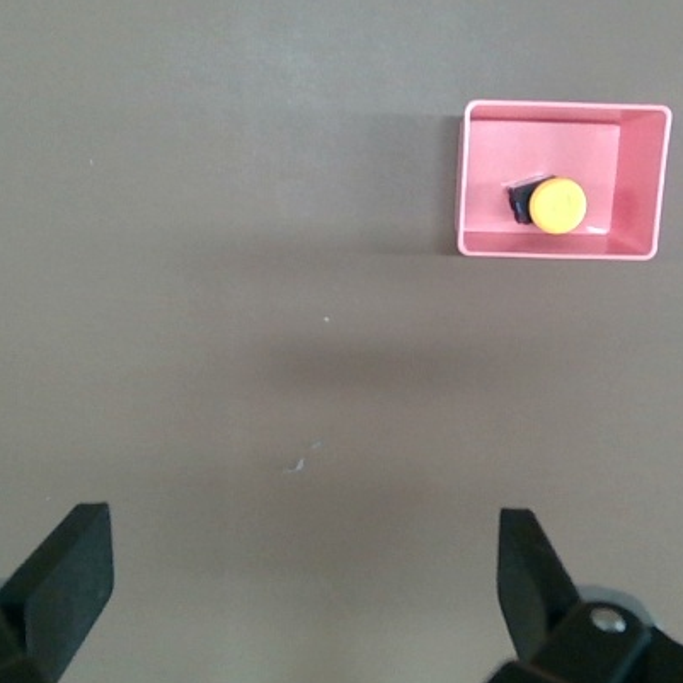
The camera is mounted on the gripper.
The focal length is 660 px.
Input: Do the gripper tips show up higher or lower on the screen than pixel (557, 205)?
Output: Lower.
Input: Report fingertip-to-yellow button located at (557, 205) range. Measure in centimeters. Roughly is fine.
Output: 35 cm.
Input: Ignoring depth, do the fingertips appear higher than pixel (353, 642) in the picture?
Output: Yes.
